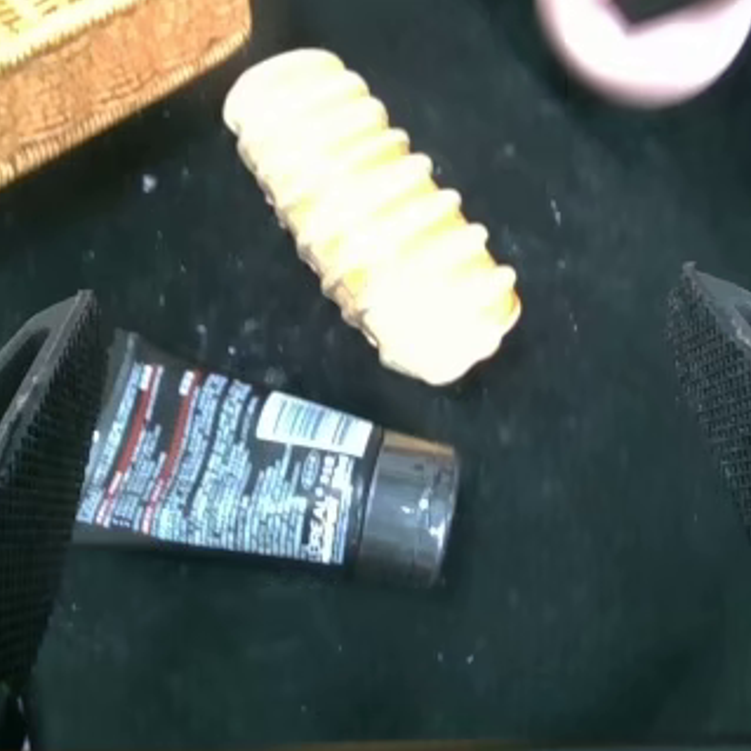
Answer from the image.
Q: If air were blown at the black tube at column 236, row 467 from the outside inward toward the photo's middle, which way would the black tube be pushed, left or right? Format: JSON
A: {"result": "right"}
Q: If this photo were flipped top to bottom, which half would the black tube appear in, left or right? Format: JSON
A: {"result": "left"}
